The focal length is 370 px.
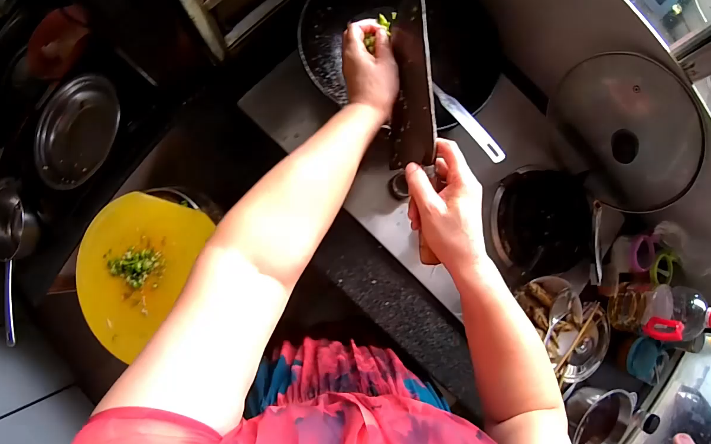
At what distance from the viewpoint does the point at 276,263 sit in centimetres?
30.5

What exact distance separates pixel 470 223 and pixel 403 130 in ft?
0.438

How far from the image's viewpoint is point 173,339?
0.219 metres

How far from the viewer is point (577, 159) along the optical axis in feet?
2.037

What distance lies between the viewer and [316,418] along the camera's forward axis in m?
0.271

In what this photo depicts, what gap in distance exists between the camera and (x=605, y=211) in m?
0.732

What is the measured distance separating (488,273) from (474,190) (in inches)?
3.21

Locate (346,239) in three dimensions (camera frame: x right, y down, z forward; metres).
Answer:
(-0.015, 0.030, 0.625)

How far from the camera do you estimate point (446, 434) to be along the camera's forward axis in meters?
0.260

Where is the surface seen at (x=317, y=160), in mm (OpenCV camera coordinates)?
(-35, -56, 330)

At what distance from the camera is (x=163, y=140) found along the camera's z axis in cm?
64.3

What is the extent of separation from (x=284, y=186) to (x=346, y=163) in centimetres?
7.1

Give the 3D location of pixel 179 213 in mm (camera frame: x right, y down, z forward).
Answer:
(-329, -16, 628)

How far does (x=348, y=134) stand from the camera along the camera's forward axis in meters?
0.350

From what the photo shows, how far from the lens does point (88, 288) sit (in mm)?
584
